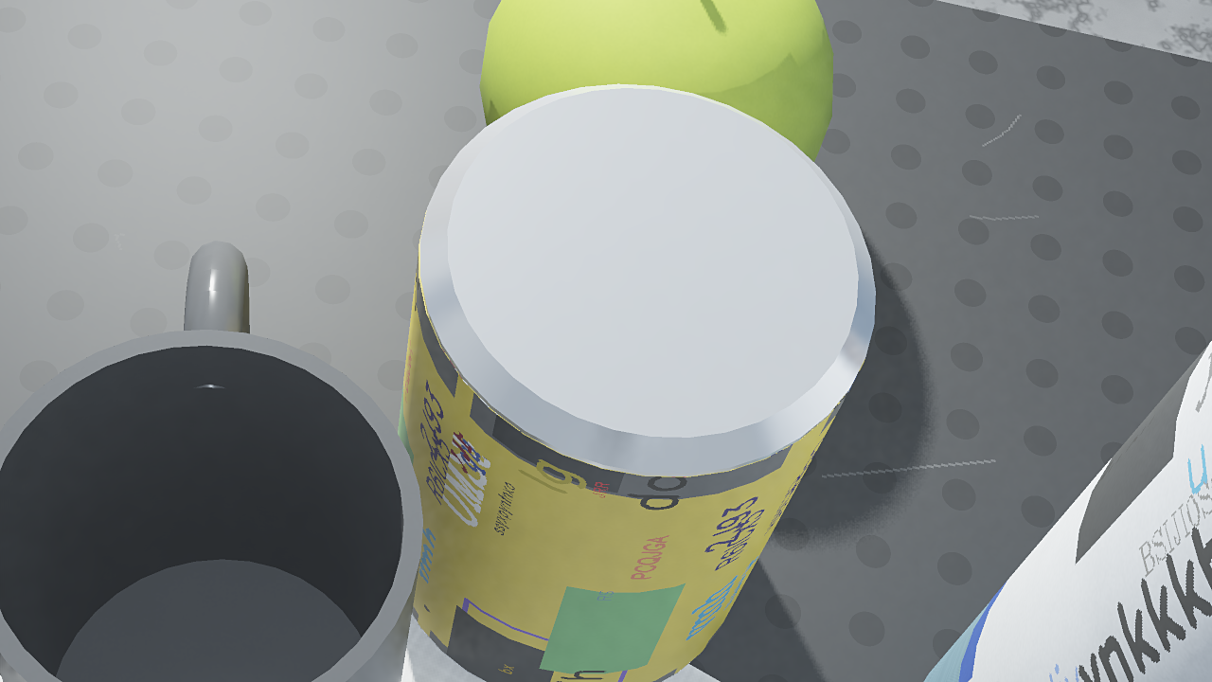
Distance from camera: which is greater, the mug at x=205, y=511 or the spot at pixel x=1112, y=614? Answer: the mug at x=205, y=511
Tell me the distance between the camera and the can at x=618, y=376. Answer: 10.8 inches
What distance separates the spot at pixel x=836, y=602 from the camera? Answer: 15.0 inches
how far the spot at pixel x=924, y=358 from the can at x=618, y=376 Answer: 6.3 inches
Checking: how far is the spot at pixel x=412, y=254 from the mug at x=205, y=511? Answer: 3.6 inches
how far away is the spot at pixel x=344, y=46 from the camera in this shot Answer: 17.3 inches
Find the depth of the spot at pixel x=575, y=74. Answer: 14.4 inches
